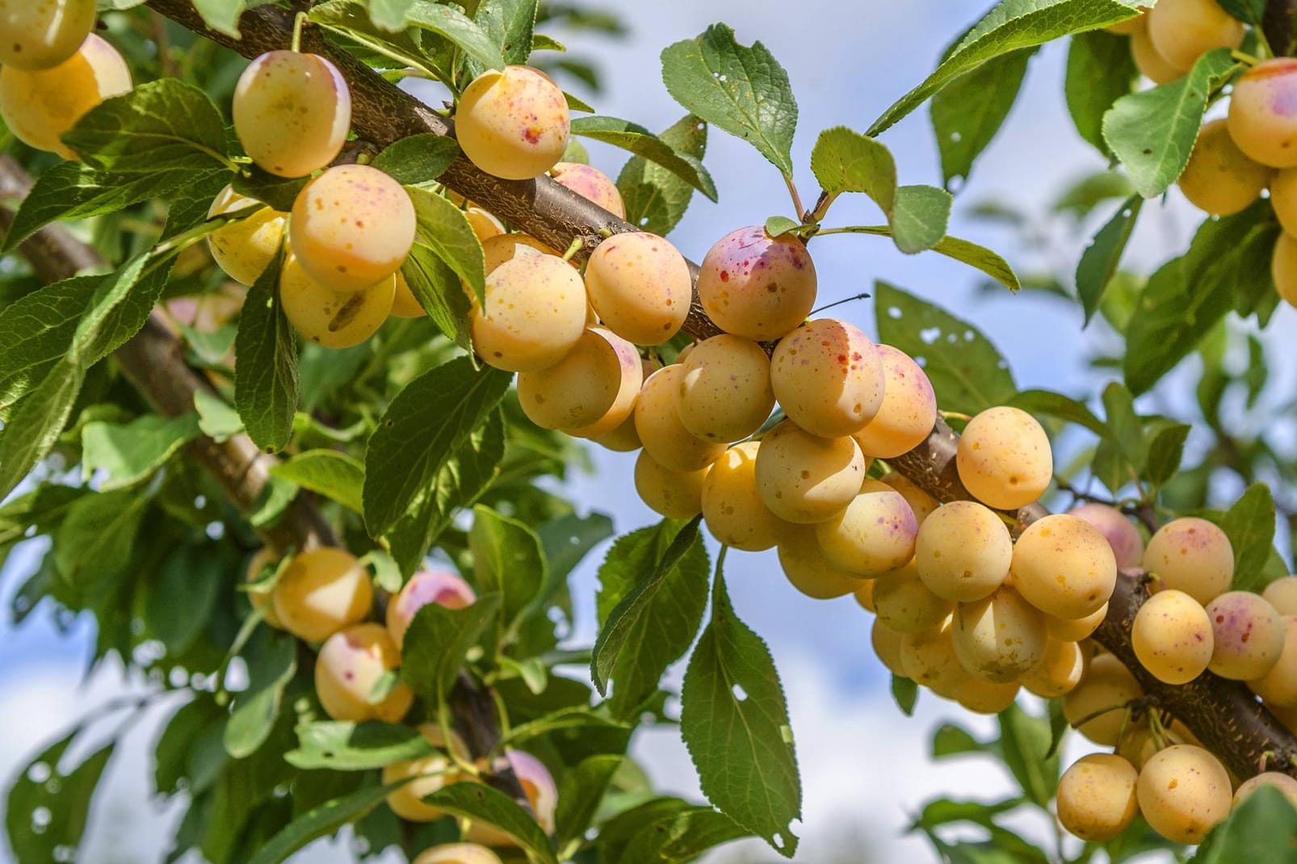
1. How long does the green leaf at (740, 728) measure from end to end? Give it in centimeters.
6.8 centimeters
2. Estimate the distance between the camera and the green leaf at (740, 728). Give it in centimeters.
47.9 centimeters
